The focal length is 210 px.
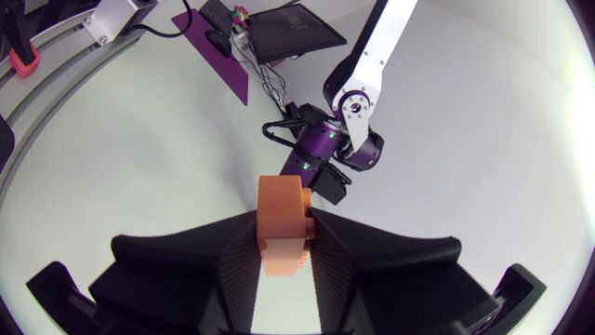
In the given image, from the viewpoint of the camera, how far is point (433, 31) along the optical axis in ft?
3.583

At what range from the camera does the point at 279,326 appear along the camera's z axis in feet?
0.911

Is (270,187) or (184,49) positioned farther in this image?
(184,49)

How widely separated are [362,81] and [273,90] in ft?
2.818

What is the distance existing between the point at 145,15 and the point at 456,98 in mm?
1189

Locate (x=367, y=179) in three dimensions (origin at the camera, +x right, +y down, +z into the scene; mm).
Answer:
(331, 94, 854)

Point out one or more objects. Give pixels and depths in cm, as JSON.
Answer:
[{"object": "orange brick", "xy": [282, 209], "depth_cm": 11.5}]

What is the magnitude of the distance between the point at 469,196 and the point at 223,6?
1.371 meters

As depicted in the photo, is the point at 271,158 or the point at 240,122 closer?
the point at 240,122

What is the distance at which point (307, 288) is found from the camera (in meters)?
0.433

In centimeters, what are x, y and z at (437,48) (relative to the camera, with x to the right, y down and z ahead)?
(96.4, -70.4, 99.5)

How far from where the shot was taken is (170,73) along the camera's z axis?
324 millimetres

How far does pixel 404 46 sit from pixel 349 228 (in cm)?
152.8

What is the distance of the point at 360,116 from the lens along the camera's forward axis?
0.870 feet

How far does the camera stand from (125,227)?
15.4cm

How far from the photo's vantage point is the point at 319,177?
0.982ft

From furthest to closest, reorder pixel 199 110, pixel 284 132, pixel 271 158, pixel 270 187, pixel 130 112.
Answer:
pixel 284 132, pixel 271 158, pixel 199 110, pixel 130 112, pixel 270 187

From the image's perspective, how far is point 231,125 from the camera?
0.471 m
